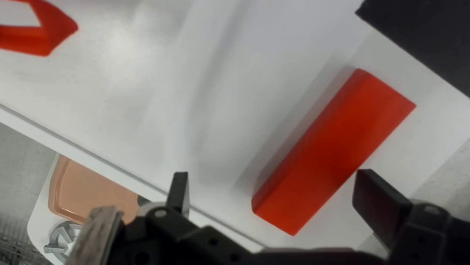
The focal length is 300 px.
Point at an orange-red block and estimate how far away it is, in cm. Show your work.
Position in the image: (367, 109)
Endpoints: (274, 225), (387, 85)
Span in pixels = sqrt((387 - 274)^2 + (225 - 85)^2) = 180 px
Actual span ≈ 9.1 cm
Distance = focal length * actual span / span in pixels = 300 * 9.1 / 180 = 15.2 cm
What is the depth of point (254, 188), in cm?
17.9
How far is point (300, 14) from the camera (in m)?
0.138
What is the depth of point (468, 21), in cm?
13.1
